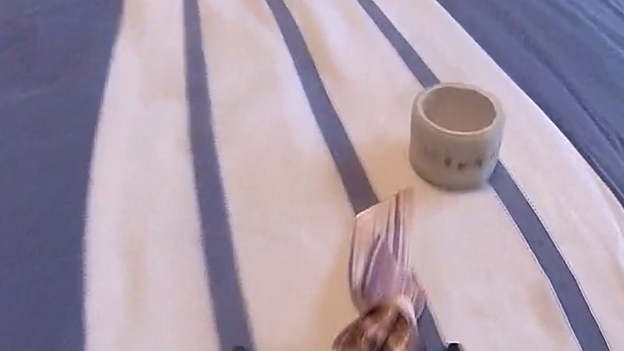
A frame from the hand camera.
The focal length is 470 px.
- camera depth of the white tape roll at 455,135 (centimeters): 15.6
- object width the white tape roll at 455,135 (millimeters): 33
